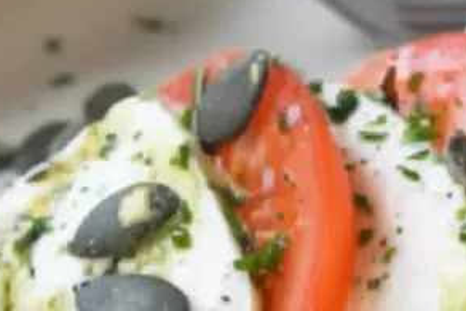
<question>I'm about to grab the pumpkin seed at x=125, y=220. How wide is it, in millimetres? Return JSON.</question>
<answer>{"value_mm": 7}</answer>
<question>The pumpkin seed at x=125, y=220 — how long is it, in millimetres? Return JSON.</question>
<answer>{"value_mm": 15}</answer>
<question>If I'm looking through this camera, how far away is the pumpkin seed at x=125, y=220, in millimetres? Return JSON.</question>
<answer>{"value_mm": 271}</answer>
